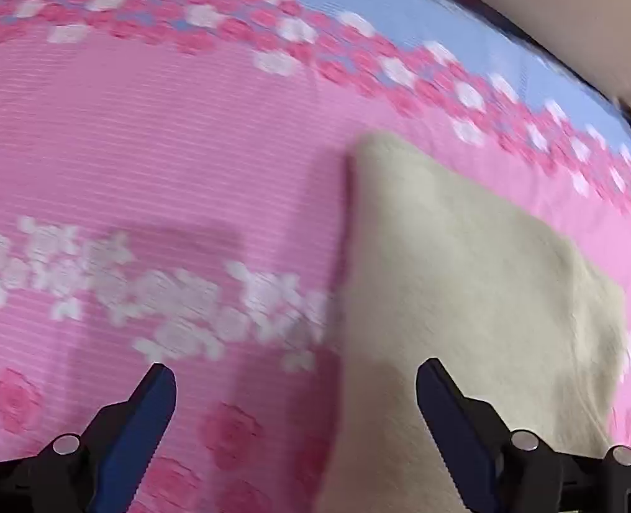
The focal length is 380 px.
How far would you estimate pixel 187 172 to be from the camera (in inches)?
9.52

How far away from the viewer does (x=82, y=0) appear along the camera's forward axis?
270 millimetres

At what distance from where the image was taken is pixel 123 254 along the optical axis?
21.3 cm

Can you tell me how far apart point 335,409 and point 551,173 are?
362mm

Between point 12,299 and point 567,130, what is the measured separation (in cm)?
63.6

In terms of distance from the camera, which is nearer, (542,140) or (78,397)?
(78,397)

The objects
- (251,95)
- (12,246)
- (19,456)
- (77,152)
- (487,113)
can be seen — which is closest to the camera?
(19,456)

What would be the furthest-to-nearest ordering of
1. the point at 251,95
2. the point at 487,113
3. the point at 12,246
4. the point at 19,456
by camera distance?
the point at 487,113
the point at 251,95
the point at 12,246
the point at 19,456

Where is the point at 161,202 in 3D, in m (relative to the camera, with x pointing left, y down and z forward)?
(0.098, -0.035, 0.230)

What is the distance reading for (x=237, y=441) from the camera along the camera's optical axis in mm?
208

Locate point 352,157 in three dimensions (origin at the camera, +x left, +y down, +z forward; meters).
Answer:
(-0.029, -0.076, 0.287)

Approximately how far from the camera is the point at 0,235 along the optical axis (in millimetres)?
188

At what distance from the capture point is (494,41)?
0.431m

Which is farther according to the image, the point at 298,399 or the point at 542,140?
the point at 542,140

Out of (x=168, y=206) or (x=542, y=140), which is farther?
(x=542, y=140)

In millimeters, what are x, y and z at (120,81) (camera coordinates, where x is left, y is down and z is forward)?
(151, -139, 249)

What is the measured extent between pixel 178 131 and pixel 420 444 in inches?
9.68

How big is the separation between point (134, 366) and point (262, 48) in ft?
0.910

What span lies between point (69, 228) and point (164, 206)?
0.065m

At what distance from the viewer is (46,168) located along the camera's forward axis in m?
0.210

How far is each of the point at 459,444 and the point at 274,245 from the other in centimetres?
18.1

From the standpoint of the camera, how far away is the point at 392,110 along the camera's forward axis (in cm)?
32.6

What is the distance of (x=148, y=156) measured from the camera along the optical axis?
0.776 ft
